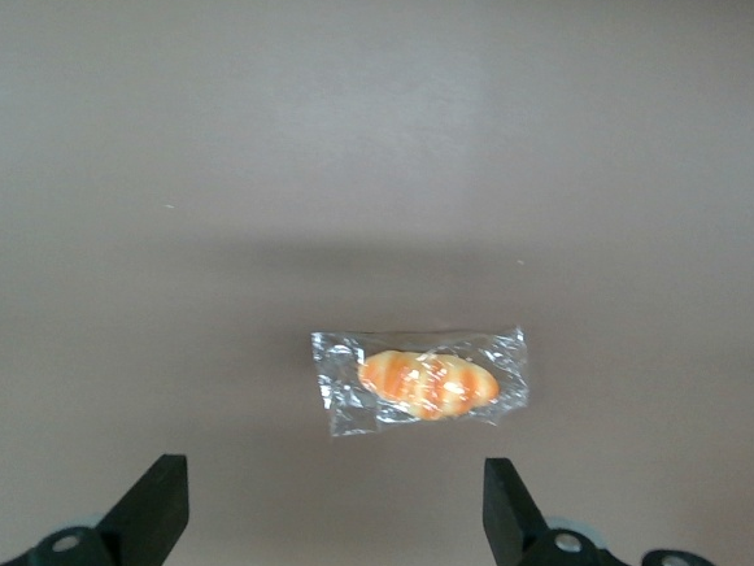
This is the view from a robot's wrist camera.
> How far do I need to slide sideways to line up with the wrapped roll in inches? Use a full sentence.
For the fingers to line up with the wrapped roll, the hand should shift 2.5 inches right.
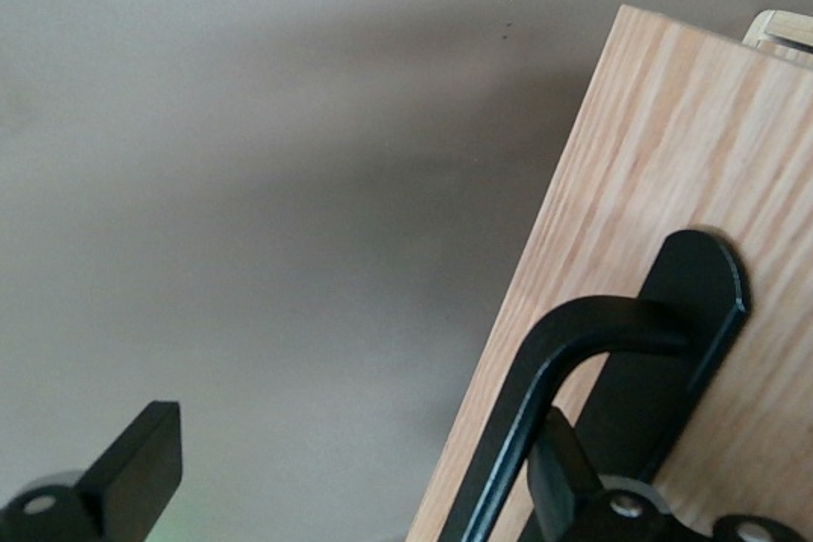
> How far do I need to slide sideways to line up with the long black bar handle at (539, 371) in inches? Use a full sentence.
For the fingers to line up with the long black bar handle at (539, 371), the hand should shift 1.8 inches right.
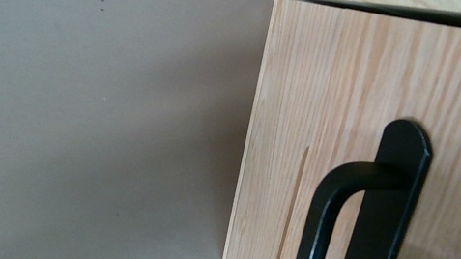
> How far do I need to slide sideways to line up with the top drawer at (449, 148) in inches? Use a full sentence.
For the fingers to line up with the top drawer at (449, 148), the hand should shift 3.1 inches right.
